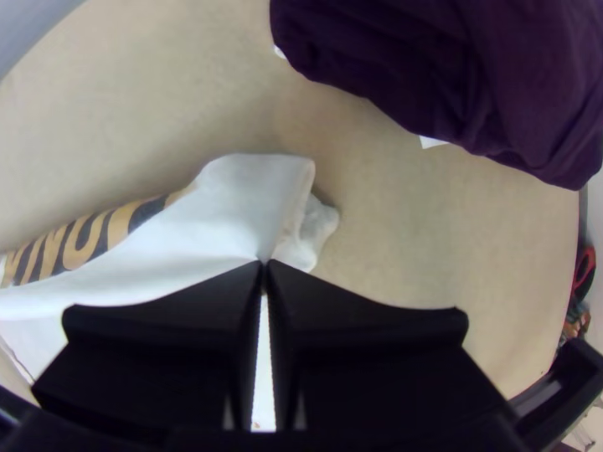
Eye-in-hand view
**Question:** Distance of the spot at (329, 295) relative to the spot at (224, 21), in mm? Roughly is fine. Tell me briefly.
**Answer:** Estimated: 219 mm.

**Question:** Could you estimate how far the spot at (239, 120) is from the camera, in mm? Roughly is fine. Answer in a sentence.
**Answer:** It's roughly 204 mm from the lens.

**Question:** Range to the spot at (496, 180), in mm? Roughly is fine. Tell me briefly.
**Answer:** 230 mm or so.

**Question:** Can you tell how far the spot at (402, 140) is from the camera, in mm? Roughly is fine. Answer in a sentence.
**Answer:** It's roughly 215 mm from the lens.

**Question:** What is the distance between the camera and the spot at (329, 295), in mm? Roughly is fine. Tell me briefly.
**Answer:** Looks like 67 mm.

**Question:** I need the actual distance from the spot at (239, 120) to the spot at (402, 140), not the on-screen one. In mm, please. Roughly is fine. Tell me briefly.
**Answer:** Approximately 131 mm.

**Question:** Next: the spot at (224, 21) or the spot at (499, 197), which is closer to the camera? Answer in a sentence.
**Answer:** It looks like the spot at (224, 21) is nearer.

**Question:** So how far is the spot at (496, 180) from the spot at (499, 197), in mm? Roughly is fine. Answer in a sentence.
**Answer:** That's roughly 18 mm.

